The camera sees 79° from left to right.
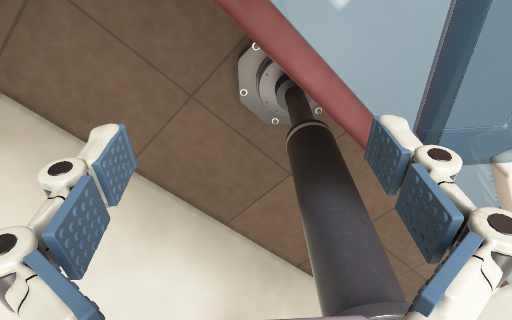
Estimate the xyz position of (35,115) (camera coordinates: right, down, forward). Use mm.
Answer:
(-820, -165, 1145)

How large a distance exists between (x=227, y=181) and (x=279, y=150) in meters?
0.28

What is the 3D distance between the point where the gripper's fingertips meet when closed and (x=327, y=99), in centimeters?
23.5

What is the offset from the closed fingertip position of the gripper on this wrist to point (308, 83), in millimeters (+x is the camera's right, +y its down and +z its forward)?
(60, -75, 199)

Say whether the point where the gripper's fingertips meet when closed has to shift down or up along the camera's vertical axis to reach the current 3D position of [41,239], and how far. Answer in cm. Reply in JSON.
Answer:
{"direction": "down", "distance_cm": 3.2}

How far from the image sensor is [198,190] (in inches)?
55.69

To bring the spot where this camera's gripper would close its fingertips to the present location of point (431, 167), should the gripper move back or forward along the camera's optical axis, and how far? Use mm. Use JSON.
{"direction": "back", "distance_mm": 35}

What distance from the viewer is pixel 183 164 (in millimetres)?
1322

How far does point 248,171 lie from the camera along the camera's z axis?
1.36 m

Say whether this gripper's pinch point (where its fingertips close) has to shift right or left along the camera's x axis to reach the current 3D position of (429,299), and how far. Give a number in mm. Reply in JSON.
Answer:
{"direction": "right", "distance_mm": 40}

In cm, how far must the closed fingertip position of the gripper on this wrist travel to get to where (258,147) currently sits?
114.6

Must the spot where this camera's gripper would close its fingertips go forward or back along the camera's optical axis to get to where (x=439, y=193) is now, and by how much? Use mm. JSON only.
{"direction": "back", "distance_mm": 45}

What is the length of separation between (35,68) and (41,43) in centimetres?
9.8

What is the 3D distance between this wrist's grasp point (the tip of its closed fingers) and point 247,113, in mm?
1062

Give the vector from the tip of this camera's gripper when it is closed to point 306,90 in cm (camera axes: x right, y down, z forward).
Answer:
(5.9, -7.0, 20.9)

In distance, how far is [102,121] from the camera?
1.18 m

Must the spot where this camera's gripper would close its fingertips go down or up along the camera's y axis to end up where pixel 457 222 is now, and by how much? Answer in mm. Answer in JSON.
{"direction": "down", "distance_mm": 27}

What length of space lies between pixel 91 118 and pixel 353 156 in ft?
3.51

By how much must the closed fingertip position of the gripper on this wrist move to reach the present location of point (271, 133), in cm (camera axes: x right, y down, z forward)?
(6.5, -9.8, 110.6)

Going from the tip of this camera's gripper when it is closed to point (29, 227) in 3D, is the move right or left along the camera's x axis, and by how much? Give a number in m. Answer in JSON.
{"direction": "left", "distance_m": 0.062}
